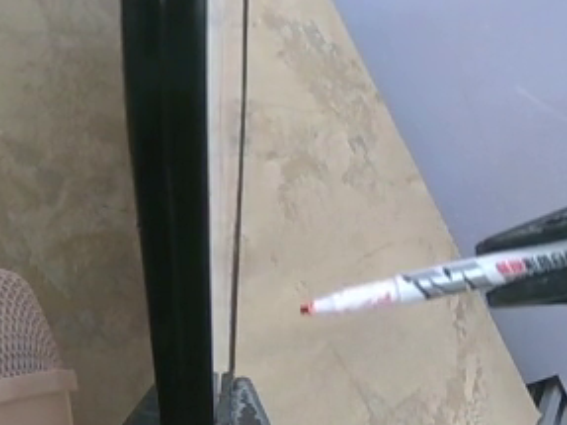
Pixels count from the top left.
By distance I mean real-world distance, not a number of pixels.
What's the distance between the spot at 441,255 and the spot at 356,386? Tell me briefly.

I get 18.9 centimeters.

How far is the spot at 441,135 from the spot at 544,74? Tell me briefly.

8.5 centimeters

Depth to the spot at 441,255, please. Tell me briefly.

About 54.3 centimeters.

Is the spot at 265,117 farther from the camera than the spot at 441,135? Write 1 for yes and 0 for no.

0

